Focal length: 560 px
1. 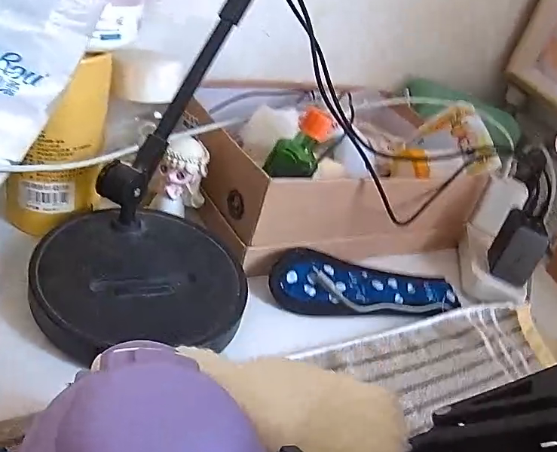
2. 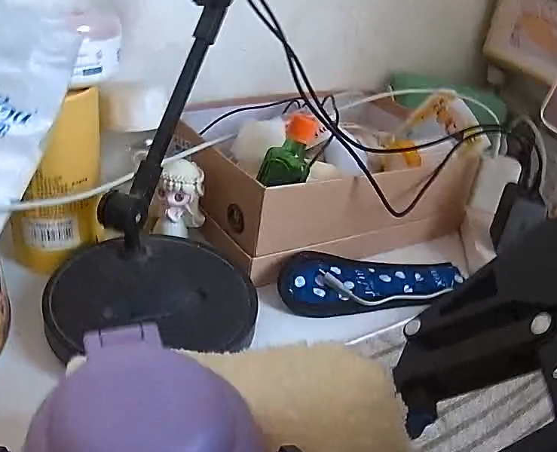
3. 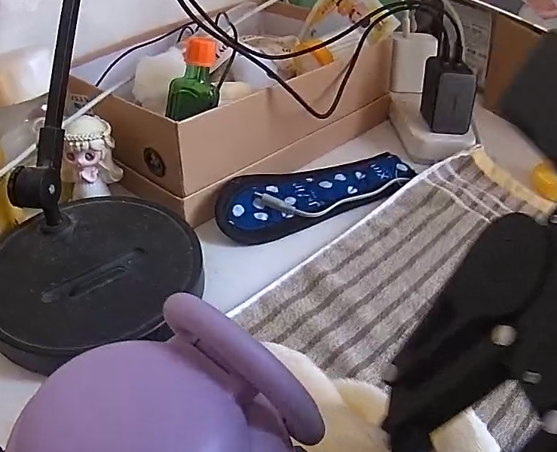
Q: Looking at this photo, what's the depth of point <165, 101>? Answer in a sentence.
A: I'd estimate 42.7 centimeters.
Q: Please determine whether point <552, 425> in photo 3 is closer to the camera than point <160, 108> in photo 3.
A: yes
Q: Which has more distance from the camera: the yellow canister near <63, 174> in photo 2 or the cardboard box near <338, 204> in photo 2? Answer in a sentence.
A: My answer is the cardboard box.
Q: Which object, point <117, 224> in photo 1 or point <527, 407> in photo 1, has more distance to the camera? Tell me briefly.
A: point <117, 224> in photo 1
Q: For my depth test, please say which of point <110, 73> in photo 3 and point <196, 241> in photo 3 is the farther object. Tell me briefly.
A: Probably point <110, 73> in photo 3.
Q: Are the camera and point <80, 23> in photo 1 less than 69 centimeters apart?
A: yes
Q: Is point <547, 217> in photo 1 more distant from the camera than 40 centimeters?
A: yes
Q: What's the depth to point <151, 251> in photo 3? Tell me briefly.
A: Somewhere near 38.5 centimeters.
